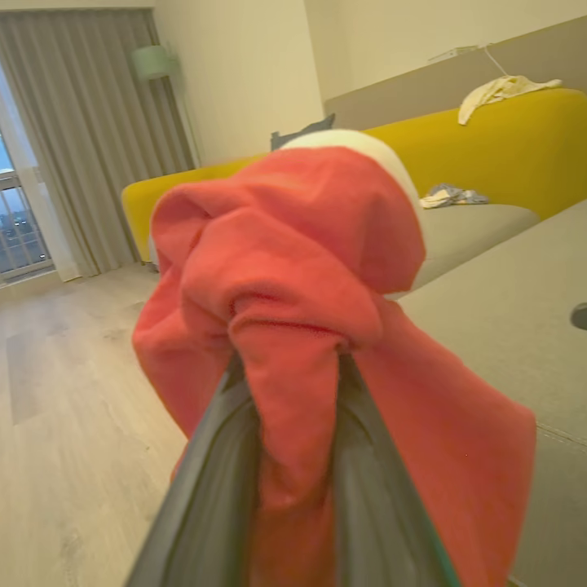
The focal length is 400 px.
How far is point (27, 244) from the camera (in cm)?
330.2
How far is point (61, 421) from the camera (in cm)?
125.0
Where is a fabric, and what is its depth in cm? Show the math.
Location: (100, 116)
Edges: (33, 147), (172, 96)
Span in the image = √((172 − 33)² + (147 − 96)²) = 148 px
Physical span ≈ 128.8 cm
Depth = focal length × physical span / span in the image = 400 × 128.8 / 148 = 348.1 cm
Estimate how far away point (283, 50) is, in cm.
239.9
